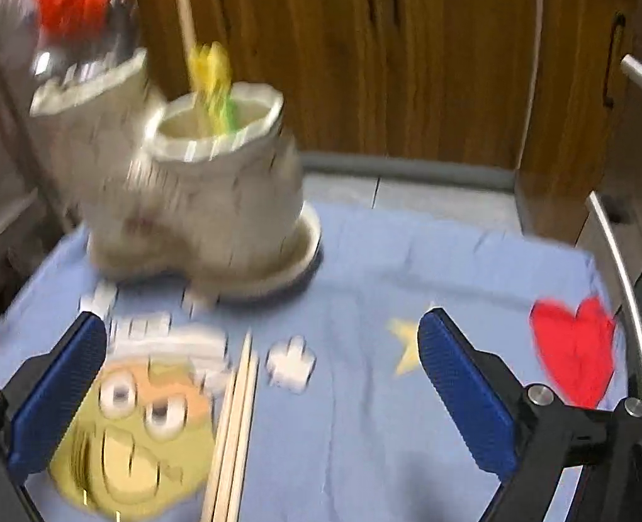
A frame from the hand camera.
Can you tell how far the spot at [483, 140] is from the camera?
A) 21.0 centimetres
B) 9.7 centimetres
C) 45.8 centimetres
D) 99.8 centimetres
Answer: D
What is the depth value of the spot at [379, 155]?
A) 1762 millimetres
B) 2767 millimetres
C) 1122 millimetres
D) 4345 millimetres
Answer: C
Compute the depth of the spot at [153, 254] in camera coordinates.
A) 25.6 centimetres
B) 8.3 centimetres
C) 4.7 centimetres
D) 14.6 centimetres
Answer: A
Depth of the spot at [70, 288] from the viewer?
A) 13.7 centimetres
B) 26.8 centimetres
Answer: B
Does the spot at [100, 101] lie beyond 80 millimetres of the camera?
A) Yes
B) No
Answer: A
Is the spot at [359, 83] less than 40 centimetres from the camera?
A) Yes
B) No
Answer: B
